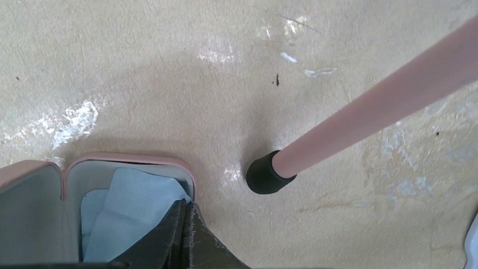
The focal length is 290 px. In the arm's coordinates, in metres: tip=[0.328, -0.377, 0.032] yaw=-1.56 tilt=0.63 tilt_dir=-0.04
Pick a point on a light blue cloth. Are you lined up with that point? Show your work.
Light blue cloth: at (138, 201)
Where the gripper would land if lowered vertically: (186, 196)
Offset right in the picture ~ -0.026 m
Offset up in the picture ~ 0.002 m
Picture right, in the arm's axes = (cos(yaw), sin(yaw)) = (cos(-1.56), sin(-1.56)) = (0.011, -1.000)
Picture up, in the arm's axes = (-sin(yaw), cos(yaw)) = (1.000, 0.011)
Move = offset right * picture right + offset up * picture up = -0.026 * (0.011, -1.000) + 0.002 * (1.000, 0.011) = (0.002, 0.026) m
Goal = tip + move = (0.328, -0.377) + (0.002, 0.026) = (0.330, -0.351) m
Length of the move = sqrt(0.002**2 + 0.026**2) = 0.026 m
Lined up (within 0.02 m)? 0.026 >= 0.02, so no
